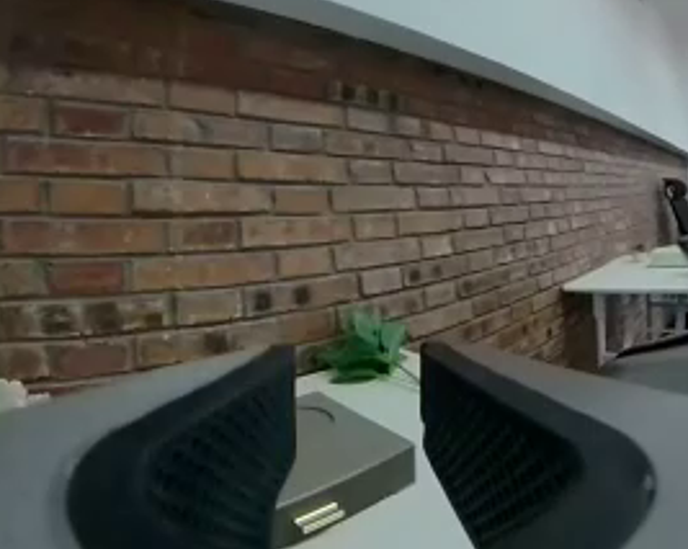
Give the 3D distance separating point (498, 326) and point (392, 6). 899 mm
Estimate how far from the lens point (287, 135) is. 697 mm
Which has the lower depth value, point (392, 6) or point (377, 279)? Point (392, 6)
How far away does point (498, 326) sit from the point where this was shot? 1107 mm
what's the real distance point (202, 279) to point (137, 243) 117 mm
How far back from the lens is point (137, 243)? 563 mm
